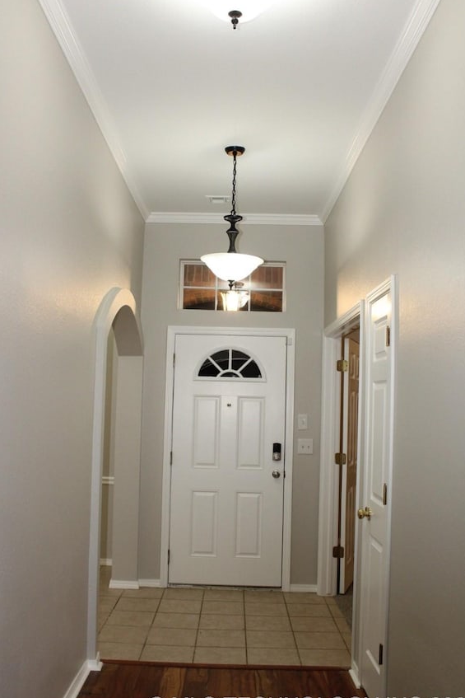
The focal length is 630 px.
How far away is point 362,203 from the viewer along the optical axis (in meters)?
3.53

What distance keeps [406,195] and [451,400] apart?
0.98 meters

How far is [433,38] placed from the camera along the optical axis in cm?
225

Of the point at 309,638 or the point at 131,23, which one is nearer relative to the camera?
the point at 131,23

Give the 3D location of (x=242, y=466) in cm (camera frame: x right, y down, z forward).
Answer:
(8, 94, 511)

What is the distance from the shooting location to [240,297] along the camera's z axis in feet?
14.5

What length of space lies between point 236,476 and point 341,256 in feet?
6.44

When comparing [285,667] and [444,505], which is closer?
[444,505]

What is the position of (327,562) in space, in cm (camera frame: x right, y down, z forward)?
(73, 164, 493)

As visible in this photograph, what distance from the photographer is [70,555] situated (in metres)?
2.97

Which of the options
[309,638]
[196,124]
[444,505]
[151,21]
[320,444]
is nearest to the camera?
[444,505]

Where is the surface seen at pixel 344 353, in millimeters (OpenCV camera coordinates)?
(879, 38, 4989)

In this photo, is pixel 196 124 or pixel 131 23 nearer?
pixel 131 23

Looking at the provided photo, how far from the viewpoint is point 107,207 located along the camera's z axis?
141 inches

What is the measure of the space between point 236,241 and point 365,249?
1.91m

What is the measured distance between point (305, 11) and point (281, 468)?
138 inches

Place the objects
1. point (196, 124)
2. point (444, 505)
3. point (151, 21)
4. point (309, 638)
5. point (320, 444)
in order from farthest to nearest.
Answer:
point (320, 444), point (309, 638), point (196, 124), point (151, 21), point (444, 505)

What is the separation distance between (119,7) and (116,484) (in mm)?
3559

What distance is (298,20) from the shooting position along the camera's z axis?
2.43 metres

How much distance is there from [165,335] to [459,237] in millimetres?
3423

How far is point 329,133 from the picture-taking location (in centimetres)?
349

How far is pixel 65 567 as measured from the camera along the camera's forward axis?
2.89m

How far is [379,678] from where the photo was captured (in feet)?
9.54
